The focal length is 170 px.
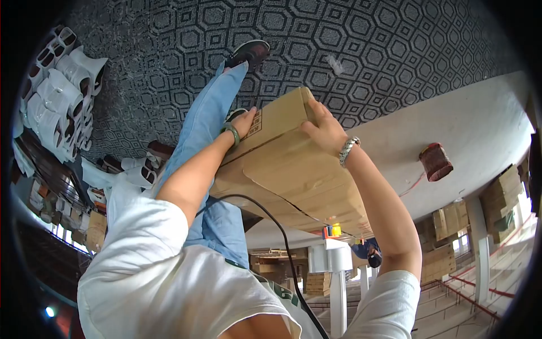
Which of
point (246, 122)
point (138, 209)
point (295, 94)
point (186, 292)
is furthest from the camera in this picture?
point (246, 122)

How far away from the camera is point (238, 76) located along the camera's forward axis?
56.3 centimetres

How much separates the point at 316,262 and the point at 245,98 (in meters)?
5.370

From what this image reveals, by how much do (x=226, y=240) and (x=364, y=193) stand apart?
0.434 meters

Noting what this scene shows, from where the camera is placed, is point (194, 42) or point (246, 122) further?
point (194, 42)

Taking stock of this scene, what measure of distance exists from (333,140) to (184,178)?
27.5cm

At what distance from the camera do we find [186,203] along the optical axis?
0.911ft

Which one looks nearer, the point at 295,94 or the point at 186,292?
the point at 186,292

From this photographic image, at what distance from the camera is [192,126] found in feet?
1.378

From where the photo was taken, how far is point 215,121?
48.6 centimetres

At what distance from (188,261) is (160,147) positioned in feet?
3.570

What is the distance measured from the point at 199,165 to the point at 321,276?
6534mm

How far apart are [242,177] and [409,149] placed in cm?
162.0

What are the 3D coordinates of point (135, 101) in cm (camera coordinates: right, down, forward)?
(-78.4, -39.5, 66.4)

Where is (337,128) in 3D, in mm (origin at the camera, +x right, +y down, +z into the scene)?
(108, -80, 294)

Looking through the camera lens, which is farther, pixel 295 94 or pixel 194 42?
pixel 194 42

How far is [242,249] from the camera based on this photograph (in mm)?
533

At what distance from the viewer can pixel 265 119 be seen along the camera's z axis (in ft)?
1.423

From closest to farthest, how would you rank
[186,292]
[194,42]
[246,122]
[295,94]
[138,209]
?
[186,292] < [138,209] < [295,94] < [246,122] < [194,42]

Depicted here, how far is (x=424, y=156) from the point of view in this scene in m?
1.072

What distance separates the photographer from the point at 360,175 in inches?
10.19

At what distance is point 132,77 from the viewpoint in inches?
21.28

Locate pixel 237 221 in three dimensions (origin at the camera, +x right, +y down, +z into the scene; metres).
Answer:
(-0.140, 0.170, 0.582)
